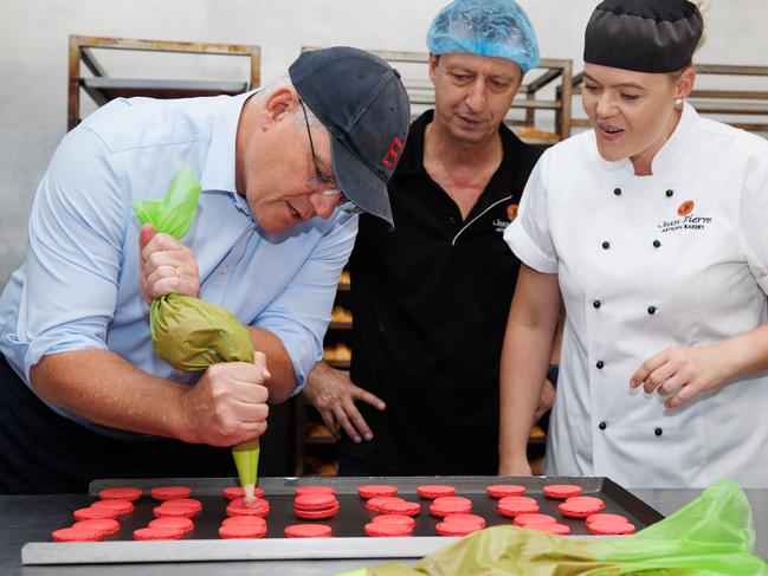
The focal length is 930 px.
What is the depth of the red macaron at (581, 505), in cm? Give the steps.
Opposite edges: (558, 507), (604, 507)
Real size ≈ 7.4 cm
Size in pixels = 604 − 558 = 46 px
Distance from the camera = focal length × real size / size in pixels = 930 × 7.4 / 46 = 149.6 cm
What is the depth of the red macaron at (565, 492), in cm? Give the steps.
Opposite edges: (543, 491), (582, 491)
Real size ≈ 6.7 cm
Size in pixels = 582 − 543 = 39 px
Distance from the camera = focal length × real size / size in pixels = 930 × 6.7 / 39 = 159.8 cm
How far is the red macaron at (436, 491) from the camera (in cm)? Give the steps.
Opposite edges: (417, 493), (455, 490)
Real size ≈ 6.4 cm
Size in pixels = √((455 − 417)² + (493 − 490)²) = 38 px
Distance from the camera = focal length × real size / size in pixels = 930 × 6.4 / 38 = 156.6 cm
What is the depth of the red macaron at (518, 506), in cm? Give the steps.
Opposite edges: (498, 510), (536, 501)
Real size ≈ 6.3 cm
Size in pixels = √((536 − 498)² + (510 − 501)²) = 39 px
Distance from the camera = focal length × real size / size in pixels = 930 × 6.3 / 39 = 150.2 cm
